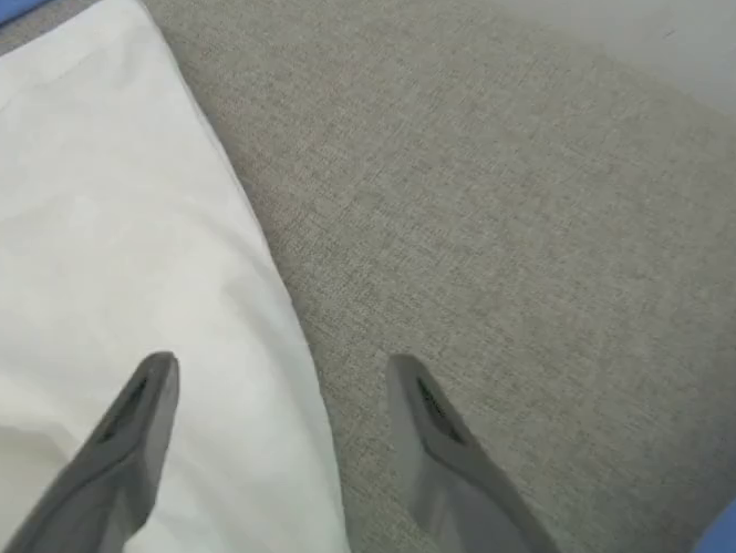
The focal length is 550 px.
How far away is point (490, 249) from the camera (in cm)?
18.6

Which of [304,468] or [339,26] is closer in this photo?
[304,468]

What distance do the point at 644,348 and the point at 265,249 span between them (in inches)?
4.75

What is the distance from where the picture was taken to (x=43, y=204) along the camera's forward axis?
0.541 feet

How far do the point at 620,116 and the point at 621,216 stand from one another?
0.05 meters

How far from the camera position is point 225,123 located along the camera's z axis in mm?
191

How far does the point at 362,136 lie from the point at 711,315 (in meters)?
0.13

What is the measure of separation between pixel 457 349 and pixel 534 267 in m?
0.04

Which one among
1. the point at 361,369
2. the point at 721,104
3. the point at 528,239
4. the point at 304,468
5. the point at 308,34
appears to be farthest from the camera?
the point at 721,104

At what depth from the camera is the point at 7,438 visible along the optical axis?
12.6cm

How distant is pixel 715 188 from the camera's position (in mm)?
215

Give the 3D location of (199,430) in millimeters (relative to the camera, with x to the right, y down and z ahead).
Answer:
(-46, 42, 142)

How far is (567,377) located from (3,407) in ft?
0.52

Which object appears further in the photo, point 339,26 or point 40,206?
point 339,26

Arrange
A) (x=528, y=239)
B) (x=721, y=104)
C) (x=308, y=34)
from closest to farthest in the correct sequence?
(x=528, y=239) → (x=308, y=34) → (x=721, y=104)

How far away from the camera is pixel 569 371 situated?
0.17m

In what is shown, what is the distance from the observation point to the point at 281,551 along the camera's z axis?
0.398ft

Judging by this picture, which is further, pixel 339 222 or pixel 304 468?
pixel 339 222

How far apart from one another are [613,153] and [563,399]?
0.10 metres

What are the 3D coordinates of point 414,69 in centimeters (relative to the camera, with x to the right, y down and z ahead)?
(1.7, -8.0, 21.8)

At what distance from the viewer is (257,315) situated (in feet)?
0.52

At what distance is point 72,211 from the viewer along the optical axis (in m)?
0.17

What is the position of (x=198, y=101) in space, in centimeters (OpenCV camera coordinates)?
(-6.1, -6.3, 19.3)
